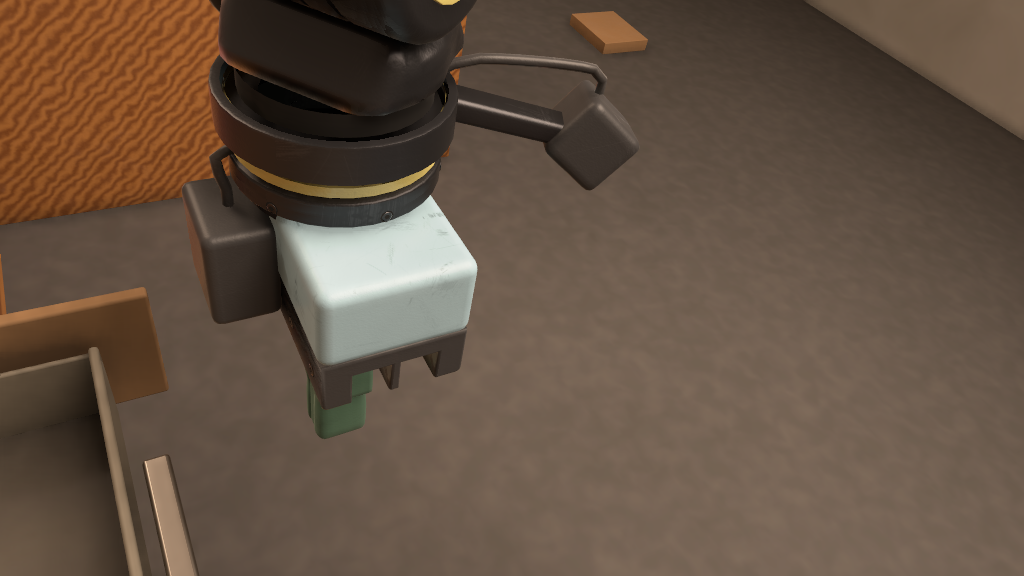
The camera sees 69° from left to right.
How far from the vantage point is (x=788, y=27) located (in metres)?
2.974

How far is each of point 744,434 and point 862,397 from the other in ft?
1.029

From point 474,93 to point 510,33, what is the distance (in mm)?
2416

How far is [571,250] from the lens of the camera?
5.715 ft

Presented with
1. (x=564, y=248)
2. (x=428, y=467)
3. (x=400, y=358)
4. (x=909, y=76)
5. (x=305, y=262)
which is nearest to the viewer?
(x=305, y=262)

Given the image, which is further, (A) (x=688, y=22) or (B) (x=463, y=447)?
(A) (x=688, y=22)

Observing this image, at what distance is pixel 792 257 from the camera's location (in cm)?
186.8

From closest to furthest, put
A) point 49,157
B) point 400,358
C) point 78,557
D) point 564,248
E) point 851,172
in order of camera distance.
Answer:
point 400,358 < point 78,557 < point 49,157 < point 564,248 < point 851,172

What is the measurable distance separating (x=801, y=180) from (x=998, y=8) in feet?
3.731

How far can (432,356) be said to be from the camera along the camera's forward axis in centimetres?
23.9

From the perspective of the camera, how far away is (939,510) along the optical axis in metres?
1.378

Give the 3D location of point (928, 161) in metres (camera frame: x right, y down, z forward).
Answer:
(1.307, -0.397, 2.356)

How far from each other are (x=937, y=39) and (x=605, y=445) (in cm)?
232.0

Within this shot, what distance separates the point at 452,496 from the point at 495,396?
0.226m

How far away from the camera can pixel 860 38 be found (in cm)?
301.9

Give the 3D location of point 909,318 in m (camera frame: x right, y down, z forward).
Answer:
(0.938, 0.072, 1.770)

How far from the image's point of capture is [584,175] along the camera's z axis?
24.9 cm

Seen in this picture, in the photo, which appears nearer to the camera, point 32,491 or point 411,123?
point 411,123

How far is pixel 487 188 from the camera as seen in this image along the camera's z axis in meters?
1.862

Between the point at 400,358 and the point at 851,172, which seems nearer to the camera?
the point at 400,358

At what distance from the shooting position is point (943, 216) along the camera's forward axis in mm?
2131

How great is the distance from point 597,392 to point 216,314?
4.110ft

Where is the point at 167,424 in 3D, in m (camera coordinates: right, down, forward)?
(-0.569, 0.225, 1.239)
